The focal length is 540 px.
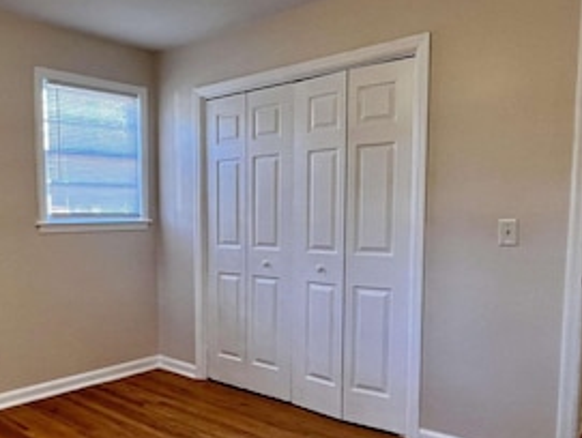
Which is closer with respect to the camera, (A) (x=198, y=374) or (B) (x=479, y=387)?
(B) (x=479, y=387)

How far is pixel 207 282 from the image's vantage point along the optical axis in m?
3.88

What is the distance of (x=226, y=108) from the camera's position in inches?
148

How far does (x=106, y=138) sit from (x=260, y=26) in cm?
129

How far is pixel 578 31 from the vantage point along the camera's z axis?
2614 mm

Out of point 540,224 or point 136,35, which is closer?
point 540,224

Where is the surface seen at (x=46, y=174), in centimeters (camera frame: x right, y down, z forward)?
(-161, -28, 332)

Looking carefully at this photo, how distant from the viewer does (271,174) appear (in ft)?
11.7

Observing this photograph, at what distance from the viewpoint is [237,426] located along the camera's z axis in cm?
305

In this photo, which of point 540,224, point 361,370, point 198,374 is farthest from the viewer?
point 198,374

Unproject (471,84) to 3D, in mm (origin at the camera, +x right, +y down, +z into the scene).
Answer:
(796, -612, 2854)

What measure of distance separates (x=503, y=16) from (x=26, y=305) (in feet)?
9.91

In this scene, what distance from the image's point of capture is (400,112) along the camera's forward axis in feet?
10.1

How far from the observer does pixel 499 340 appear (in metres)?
2.77

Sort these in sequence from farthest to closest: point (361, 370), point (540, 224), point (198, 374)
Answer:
point (198, 374) → point (361, 370) → point (540, 224)

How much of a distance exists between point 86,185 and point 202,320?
127 cm

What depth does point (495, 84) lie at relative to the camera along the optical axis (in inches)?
110

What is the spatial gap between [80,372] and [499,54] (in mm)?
3079

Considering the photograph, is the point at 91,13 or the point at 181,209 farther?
the point at 181,209

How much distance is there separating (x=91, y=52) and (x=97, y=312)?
180 centimetres

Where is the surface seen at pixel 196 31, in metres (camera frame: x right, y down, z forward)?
(-0.67, -1.23, 3.67)

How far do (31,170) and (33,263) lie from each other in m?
0.59

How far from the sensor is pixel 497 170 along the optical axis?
2.79 m
